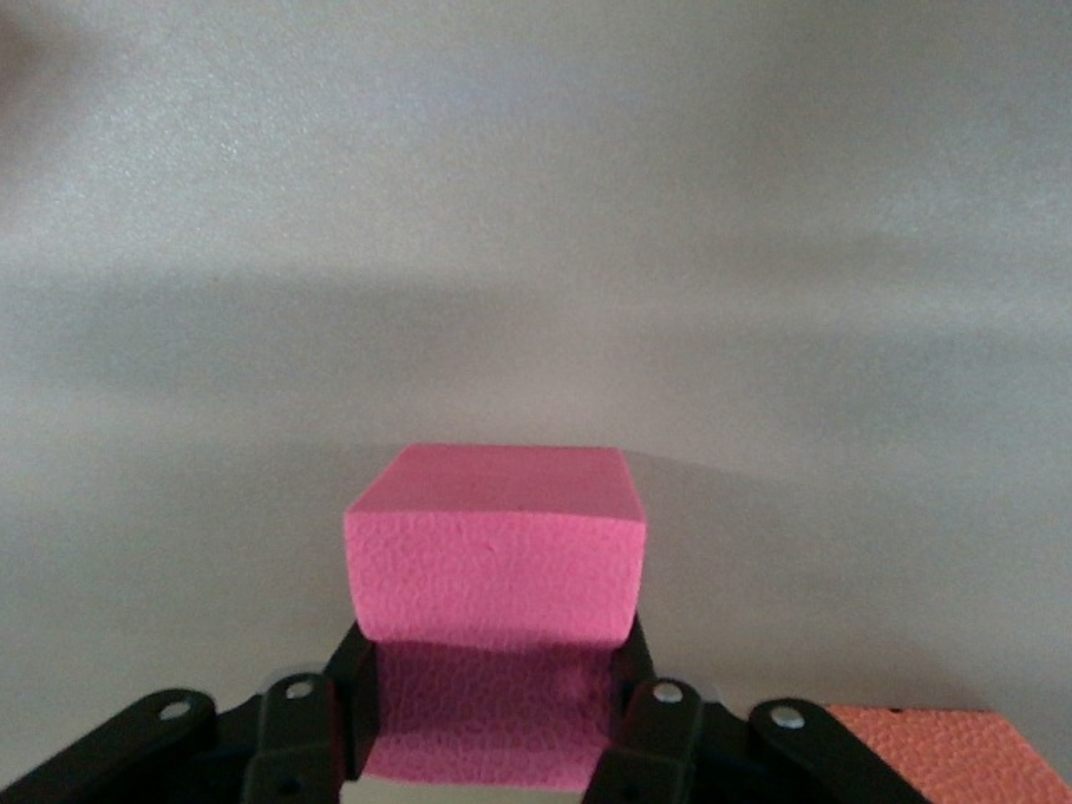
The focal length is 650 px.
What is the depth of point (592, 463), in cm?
16.9
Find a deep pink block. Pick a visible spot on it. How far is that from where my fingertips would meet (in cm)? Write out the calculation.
Where the fingertips would meet: at (500, 654), depth ≈ 16.4 cm
Deep pink block: at (496, 556), depth ≈ 12.9 cm
Forward = object depth − fingertip depth = 12.9 − 16.4 = -3.5 cm
Right of the fingertips ≈ 0.2 cm
Down from the fingertips ≈ -3.3 cm
Distance = √(forward² + right² + down²) = √((-3.5)² + 0.2² + (-3.3)²) = 4.8 cm
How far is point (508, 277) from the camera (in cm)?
17.4
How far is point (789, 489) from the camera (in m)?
0.19
